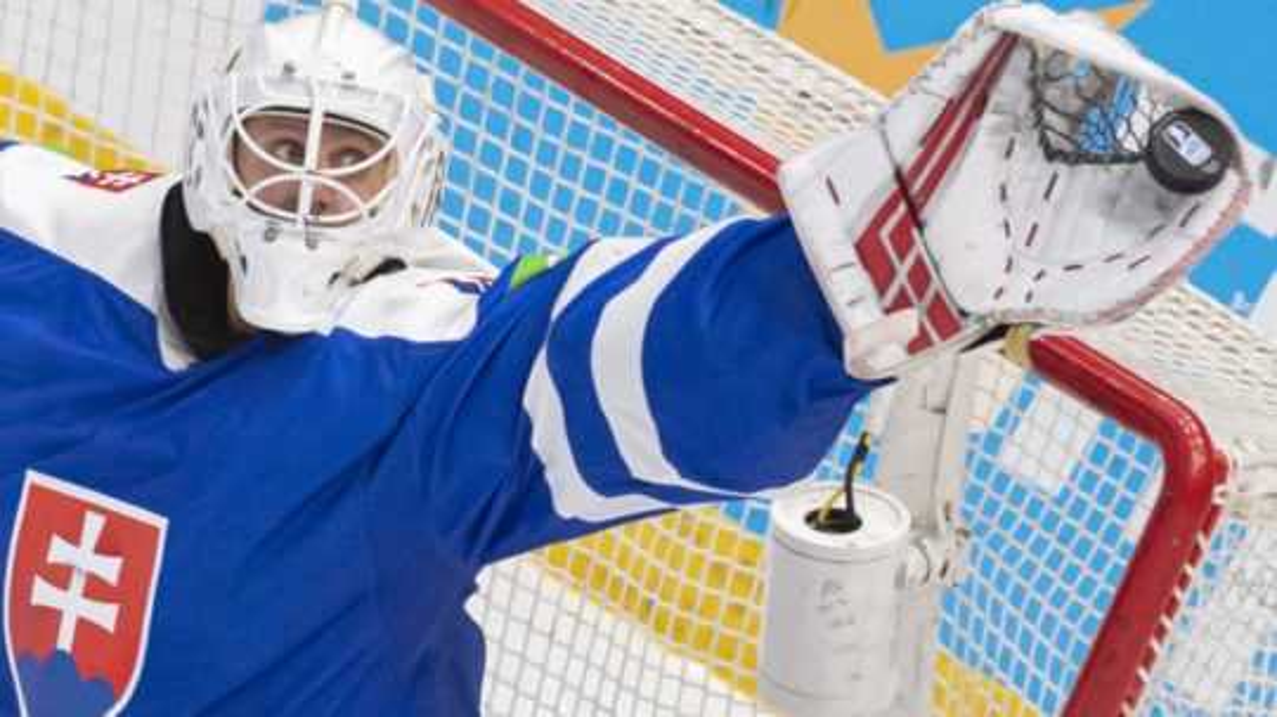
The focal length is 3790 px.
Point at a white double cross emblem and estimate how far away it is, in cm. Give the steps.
Location: (79, 578)
Opposite edges: (67, 651), (91, 512)
Apparent span = √((91 − 67)² + (651 − 512)²) = 141 px
Real span ≈ 14.4 cm
Distance = focal length × real span ÷ apparent span = 3790 × 14.4 ÷ 141 = 387.1 cm
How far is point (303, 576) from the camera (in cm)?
372.2
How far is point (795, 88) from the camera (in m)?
4.125
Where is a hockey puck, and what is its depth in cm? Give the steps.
Location: (1188, 150)
Opposite edges: (1145, 157), (1235, 145)
Apparent span = √((1235 − 1145)² + (157 − 145)²) = 91 px
Real span ≈ 7.2 cm
Distance = focal length × real span ÷ apparent span = 3790 × 7.2 ÷ 91 = 299.9 cm
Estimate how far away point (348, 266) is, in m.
3.699
